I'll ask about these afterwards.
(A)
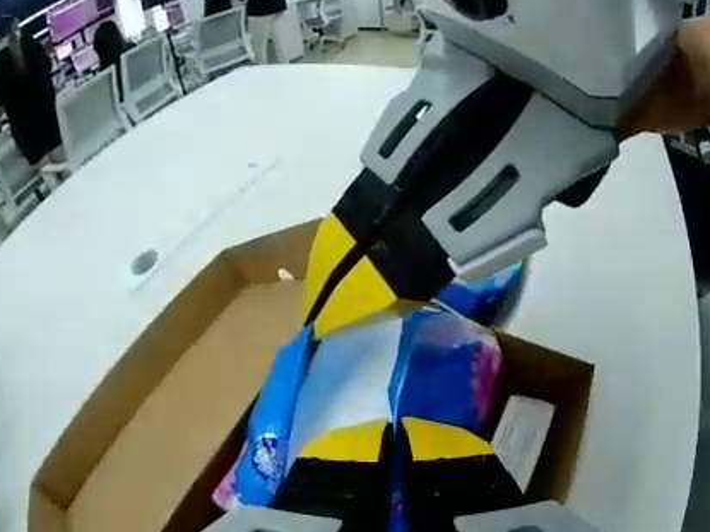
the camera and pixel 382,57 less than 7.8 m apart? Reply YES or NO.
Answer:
YES
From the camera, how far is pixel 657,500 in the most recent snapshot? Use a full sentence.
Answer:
The camera is separated from pixel 657,500 in the most recent snapshot by 0.147 m.
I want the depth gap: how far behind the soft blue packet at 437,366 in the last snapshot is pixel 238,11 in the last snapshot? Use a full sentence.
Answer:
With the soft blue packet at 437,366 in the last snapshot set to zero depth, pixel 238,11 in the last snapshot sits at 2.228 m.
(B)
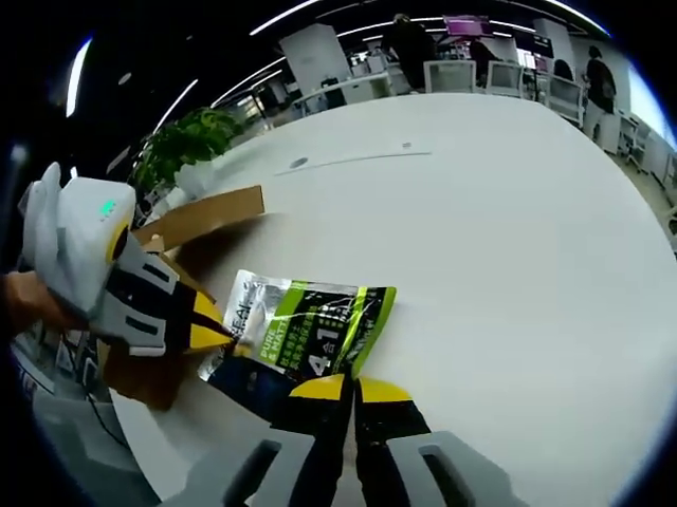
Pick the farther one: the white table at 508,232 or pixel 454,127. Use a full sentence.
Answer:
Between pixel 454,127 and the white table at 508,232, the one that lies farther from the camera is pixel 454,127.
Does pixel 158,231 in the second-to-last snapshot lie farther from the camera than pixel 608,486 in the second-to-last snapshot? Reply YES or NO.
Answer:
YES
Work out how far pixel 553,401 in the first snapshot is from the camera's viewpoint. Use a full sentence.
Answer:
The range from the camera to pixel 553,401 in the first snapshot is 0.175 m.
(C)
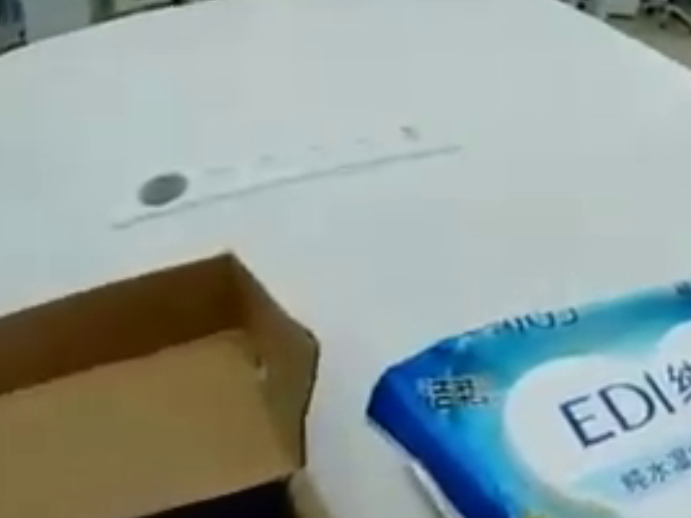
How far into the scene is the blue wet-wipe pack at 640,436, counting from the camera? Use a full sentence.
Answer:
From where the picture was taken, the blue wet-wipe pack at 640,436 is about 0.134 m away.
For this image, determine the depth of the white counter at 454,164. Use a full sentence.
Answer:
Relative to the camera, the white counter at 454,164 sits at a depth of 0.423 m.
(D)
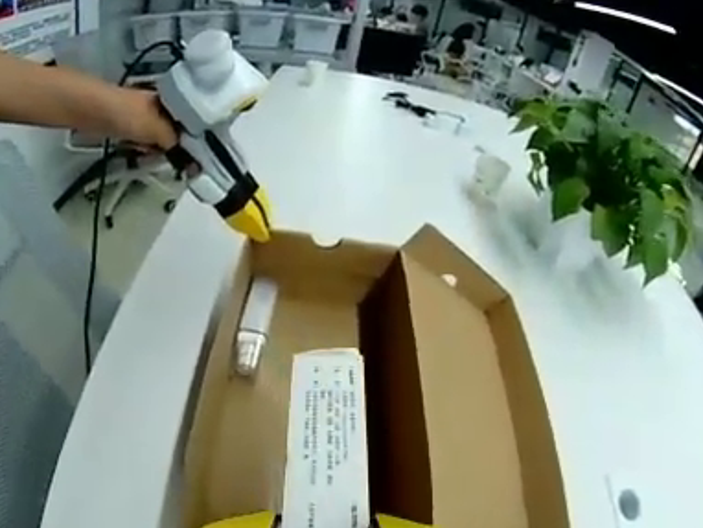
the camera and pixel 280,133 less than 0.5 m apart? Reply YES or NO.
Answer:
NO
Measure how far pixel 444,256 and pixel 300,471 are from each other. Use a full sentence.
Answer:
Going straight from pixel 444,256 to pixel 300,471 covers 0.332 m.
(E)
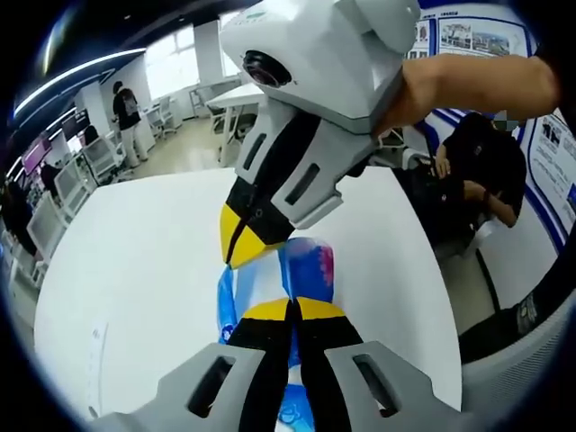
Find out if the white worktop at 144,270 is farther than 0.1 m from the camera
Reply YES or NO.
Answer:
YES
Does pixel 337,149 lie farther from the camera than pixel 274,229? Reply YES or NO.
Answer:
NO
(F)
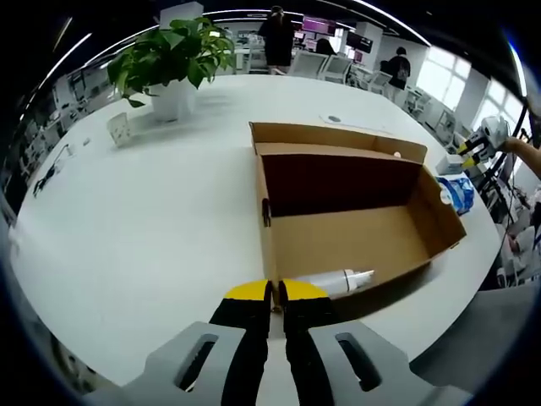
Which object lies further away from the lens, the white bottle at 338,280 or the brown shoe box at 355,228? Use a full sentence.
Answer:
Comparing the brown shoe box at 355,228 and the white bottle at 338,280, the more distant object is the brown shoe box.
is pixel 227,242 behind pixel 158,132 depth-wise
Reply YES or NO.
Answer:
NO
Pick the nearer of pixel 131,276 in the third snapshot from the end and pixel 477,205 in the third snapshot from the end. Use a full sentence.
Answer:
Between pixel 131,276 in the third snapshot from the end and pixel 477,205 in the third snapshot from the end, the one that comes first in depth is pixel 477,205 in the third snapshot from the end.
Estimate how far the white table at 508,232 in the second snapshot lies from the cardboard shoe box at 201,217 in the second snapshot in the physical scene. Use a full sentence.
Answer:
The cardboard shoe box at 201,217 in the second snapshot and the white table at 508,232 in the second snapshot sit about 0.297 m from each other.
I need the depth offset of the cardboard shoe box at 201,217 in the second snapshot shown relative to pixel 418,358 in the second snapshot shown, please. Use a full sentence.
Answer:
The cardboard shoe box at 201,217 in the second snapshot shown is farther from the camera than pixel 418,358 in the second snapshot shown by 0.065 m.
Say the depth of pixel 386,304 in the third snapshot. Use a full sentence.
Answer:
In camera coordinates, pixel 386,304 in the third snapshot has a depth of 0.313 m.
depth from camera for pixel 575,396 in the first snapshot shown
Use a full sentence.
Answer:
Measured from the camera, pixel 575,396 in the first snapshot shown is 0.157 m away.
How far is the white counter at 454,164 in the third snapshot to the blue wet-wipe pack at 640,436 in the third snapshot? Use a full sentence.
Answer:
Between the white counter at 454,164 in the third snapshot and the blue wet-wipe pack at 640,436 in the third snapshot, the distance is 0.316 m.
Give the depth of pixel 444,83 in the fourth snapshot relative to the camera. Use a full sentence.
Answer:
Pixel 444,83 in the fourth snapshot lies at roughly 4.747 m from the camera.
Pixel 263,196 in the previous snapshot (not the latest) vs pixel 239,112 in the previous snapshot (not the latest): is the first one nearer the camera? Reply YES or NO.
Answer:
YES
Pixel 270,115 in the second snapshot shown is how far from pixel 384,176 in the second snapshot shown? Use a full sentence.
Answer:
The real-world distance between pixel 384,176 in the second snapshot shown and pixel 270,115 in the second snapshot shown is approximately 5.969 m.
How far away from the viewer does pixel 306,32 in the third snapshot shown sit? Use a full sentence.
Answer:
The camera sees pixel 306,32 in the third snapshot shown at a depth of 0.686 m.
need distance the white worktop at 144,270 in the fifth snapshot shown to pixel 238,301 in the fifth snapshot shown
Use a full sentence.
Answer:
The vector from the white worktop at 144,270 in the fifth snapshot shown to pixel 238,301 in the fifth snapshot shown has a length of 0.258 m.
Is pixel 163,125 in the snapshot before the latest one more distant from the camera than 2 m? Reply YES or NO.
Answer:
YES
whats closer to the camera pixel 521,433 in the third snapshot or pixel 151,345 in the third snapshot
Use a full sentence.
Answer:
Of pixel 521,433 in the third snapshot and pixel 151,345 in the third snapshot, the shallower in depth is pixel 521,433 in the third snapshot.
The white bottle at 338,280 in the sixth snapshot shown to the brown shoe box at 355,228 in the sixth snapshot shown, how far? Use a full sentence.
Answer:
Going straight from the white bottle at 338,280 in the sixth snapshot shown to the brown shoe box at 355,228 in the sixth snapshot shown covers 0.101 m.
